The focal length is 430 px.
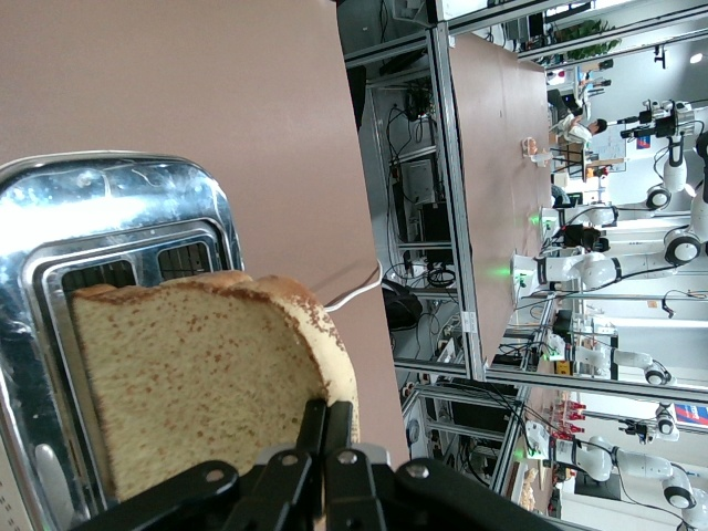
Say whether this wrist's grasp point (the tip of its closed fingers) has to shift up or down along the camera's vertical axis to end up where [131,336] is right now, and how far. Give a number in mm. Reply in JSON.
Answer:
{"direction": "up", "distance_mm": 29}

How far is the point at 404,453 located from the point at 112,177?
2.901 feet

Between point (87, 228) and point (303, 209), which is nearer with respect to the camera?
point (87, 228)

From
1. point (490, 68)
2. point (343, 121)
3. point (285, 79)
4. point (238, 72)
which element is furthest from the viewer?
point (490, 68)

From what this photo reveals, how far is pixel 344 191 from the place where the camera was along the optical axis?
29.21 inches

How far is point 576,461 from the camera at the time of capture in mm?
2157

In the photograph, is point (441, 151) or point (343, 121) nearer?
point (343, 121)

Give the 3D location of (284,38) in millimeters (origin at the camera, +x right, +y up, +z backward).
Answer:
(-104, 330, -613)

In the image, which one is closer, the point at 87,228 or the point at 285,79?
the point at 87,228

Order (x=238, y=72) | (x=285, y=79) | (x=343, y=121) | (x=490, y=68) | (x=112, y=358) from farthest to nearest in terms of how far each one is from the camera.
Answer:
(x=490, y=68), (x=343, y=121), (x=285, y=79), (x=238, y=72), (x=112, y=358)

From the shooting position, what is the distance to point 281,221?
60.0cm

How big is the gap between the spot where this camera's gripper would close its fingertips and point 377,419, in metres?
0.71

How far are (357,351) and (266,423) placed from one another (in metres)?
0.61

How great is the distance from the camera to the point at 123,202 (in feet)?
0.72

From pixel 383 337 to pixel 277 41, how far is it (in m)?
0.55

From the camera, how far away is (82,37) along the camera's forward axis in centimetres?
37.8

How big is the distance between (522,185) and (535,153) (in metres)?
0.40

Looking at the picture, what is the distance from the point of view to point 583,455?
2.13m

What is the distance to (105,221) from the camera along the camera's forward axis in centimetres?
21.3

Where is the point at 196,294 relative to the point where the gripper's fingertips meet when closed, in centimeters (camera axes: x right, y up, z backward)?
(-5.4, 4.9, -0.8)

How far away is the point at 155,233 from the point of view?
0.24 meters

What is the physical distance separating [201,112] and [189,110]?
0.63 inches

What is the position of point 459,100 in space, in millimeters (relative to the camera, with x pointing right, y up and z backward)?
(317, 514, -1312)

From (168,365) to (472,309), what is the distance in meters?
1.36

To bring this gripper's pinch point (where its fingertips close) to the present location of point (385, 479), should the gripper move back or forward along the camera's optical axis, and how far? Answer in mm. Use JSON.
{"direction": "back", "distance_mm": 51}

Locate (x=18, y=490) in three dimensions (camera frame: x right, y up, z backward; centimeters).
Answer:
(-14.7, -9.7, -18.5)

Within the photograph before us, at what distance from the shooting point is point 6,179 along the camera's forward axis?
18.1cm
